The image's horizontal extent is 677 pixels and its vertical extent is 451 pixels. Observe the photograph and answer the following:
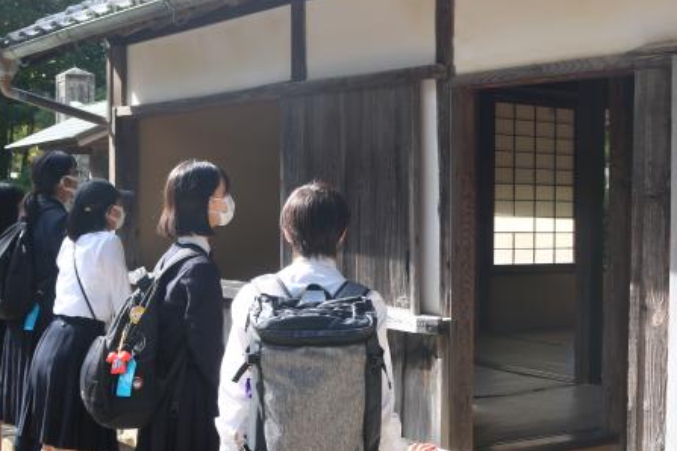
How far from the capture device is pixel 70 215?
4695mm

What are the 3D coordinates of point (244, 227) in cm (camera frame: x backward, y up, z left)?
(-883, -2, 89)

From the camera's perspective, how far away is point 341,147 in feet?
16.6

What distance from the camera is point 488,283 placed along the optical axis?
898 cm

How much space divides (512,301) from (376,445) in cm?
662

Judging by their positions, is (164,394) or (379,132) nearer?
(164,394)

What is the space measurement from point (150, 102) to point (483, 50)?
3.61 m

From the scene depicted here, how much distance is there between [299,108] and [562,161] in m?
4.30

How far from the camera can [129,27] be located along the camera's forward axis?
6.70 meters

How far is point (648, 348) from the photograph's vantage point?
358cm

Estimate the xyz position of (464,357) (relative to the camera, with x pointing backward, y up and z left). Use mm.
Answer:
(-4507, -648, -615)

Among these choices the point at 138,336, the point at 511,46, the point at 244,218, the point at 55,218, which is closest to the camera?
the point at 138,336

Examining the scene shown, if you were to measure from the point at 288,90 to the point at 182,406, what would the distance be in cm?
242

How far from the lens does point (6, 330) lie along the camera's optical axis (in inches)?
222

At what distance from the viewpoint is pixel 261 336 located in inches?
106

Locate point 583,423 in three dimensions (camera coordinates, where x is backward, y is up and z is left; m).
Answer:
(-5.84, -1.26, -1.56)

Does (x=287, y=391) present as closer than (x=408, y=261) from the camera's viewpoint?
Yes

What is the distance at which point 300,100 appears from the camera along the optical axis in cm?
538

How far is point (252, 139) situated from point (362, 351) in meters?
6.01

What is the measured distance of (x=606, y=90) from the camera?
26.0 feet

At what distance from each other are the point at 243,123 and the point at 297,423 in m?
5.93

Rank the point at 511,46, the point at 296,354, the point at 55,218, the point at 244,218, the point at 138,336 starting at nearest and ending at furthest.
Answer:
the point at 296,354 → the point at 138,336 → the point at 511,46 → the point at 55,218 → the point at 244,218
